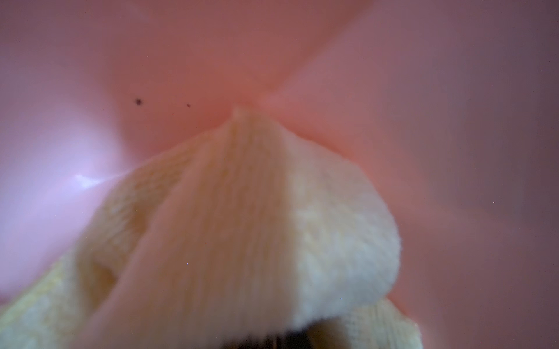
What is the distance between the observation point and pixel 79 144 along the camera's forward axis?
7.1 cm

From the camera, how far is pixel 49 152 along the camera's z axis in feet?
0.220

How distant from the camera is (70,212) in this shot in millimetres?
77

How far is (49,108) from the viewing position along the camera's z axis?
61 mm

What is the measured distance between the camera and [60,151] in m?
0.069

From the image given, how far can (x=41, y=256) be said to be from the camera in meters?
0.076
